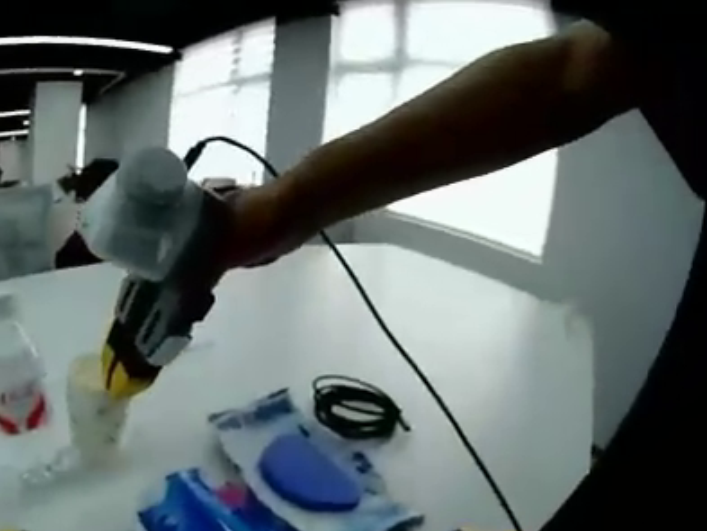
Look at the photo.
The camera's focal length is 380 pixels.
The estimated depth of pixel (112, 87) from the camera is 5.41 m.
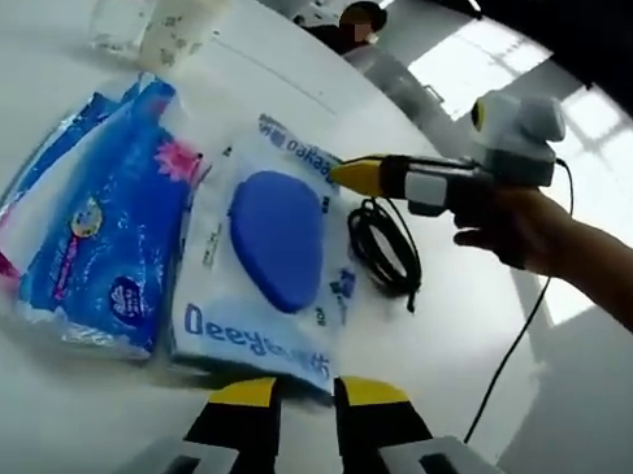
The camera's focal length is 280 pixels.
The estimated depth of pixel (125, 435) from the camera is 0.08 m.
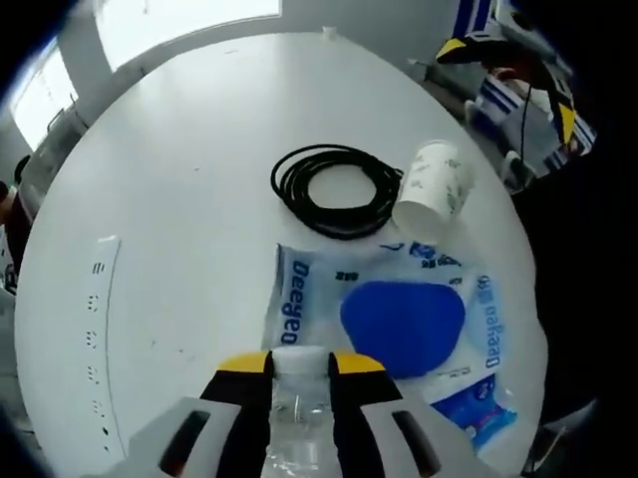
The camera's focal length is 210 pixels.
The estimated depth of pixel (463, 188) from the camera is 0.14 m.
